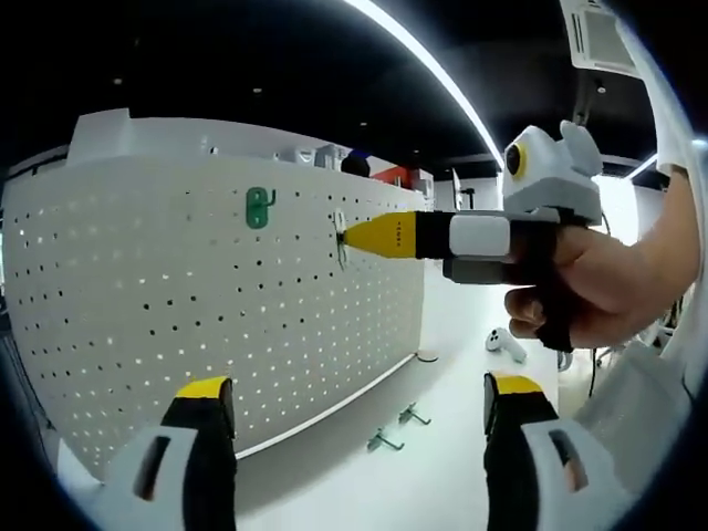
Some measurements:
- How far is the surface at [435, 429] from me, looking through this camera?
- 282 mm or so.
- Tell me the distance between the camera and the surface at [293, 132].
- It's 2929 mm away.
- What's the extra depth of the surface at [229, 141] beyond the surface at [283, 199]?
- Estimated 1902 mm.
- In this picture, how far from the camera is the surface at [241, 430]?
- I'd say 222 mm.
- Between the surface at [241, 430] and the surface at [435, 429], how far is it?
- About 277 mm apart.
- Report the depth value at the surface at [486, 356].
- It's roughly 477 mm from the lens.
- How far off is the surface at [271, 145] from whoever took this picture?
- About 2563 mm.
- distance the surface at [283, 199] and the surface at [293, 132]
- About 3422 mm.
